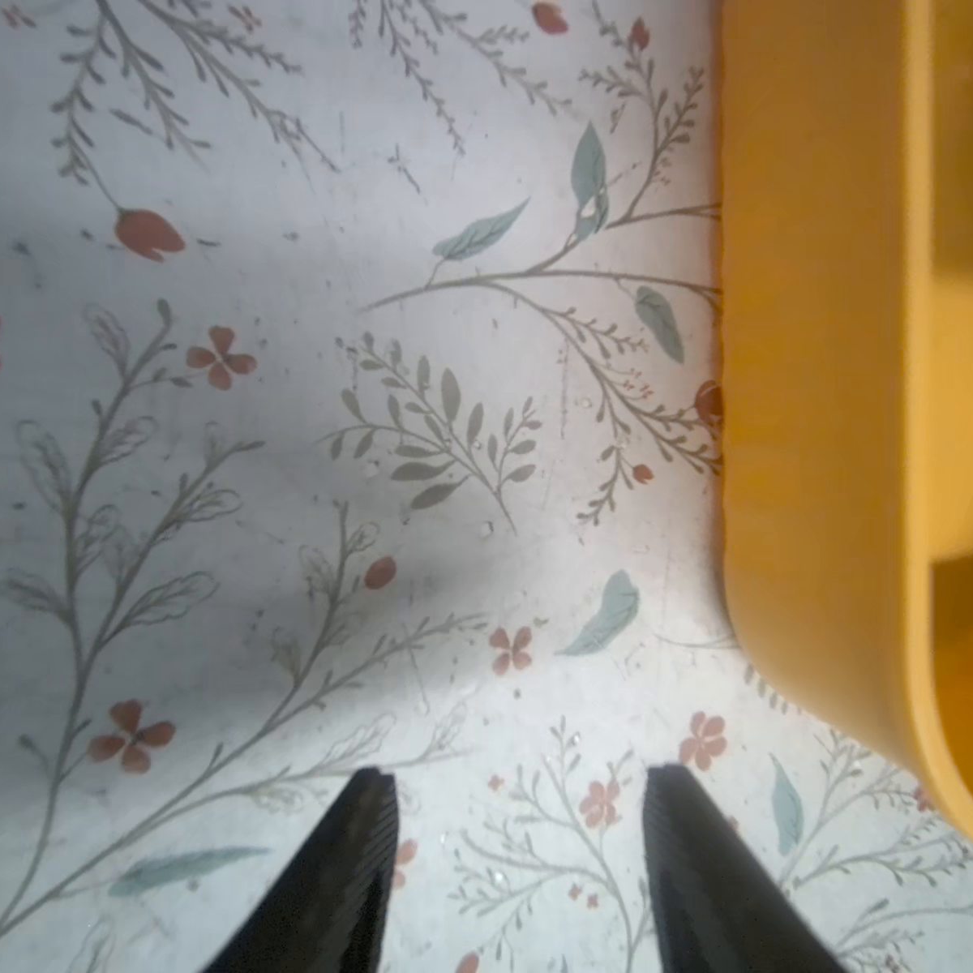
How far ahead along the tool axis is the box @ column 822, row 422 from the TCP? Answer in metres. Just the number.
0.050

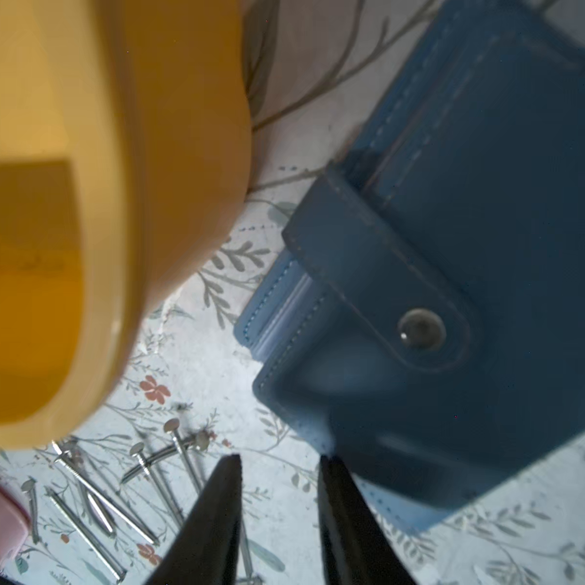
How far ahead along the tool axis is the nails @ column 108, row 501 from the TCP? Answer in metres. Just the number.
0.049

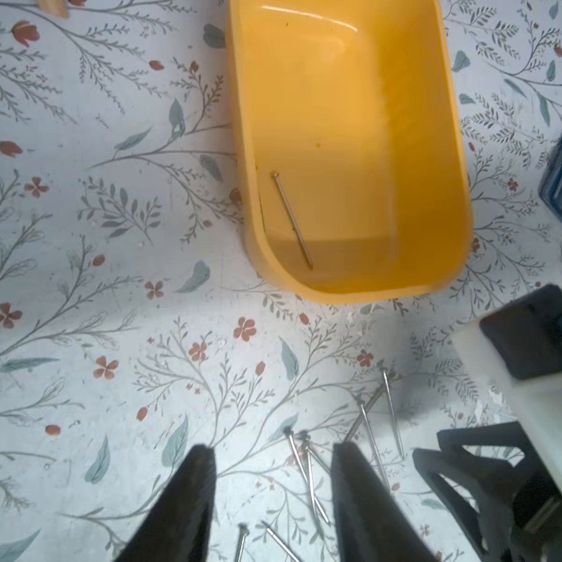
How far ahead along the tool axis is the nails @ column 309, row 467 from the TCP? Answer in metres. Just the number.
0.088

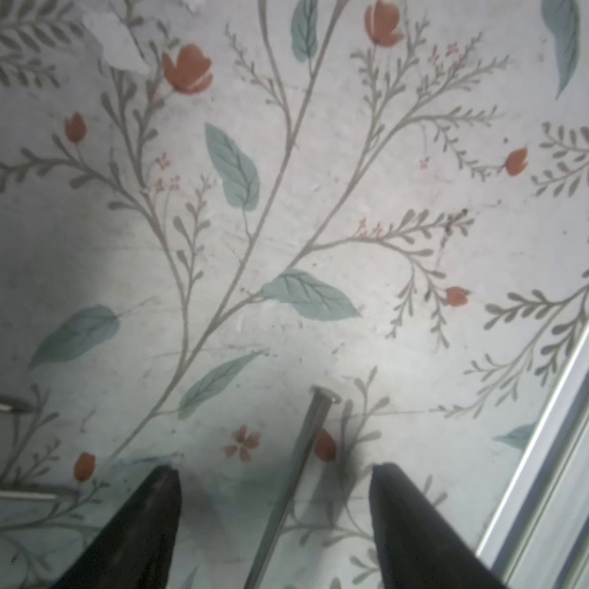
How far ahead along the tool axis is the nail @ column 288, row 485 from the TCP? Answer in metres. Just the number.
0.006

